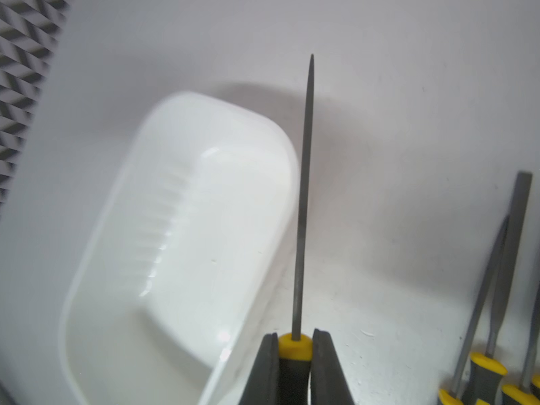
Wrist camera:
Given the spot at 141,278 and the spot at 141,138, the farther one from the lens is the spot at 141,278.
The camera sees the spot at 288,330 at a depth of 0.183 meters.
The spot at 66,34 is at a depth of 0.417 meters.
Looking at the spot at 157,382 and the spot at 506,159, the camera sits closer to the spot at 506,159.
The spot at 328,246 sits 0.184 meters from the camera.
Taking depth into account, the spot at 141,278 and the spot at 506,159 are 0.329 meters apart.
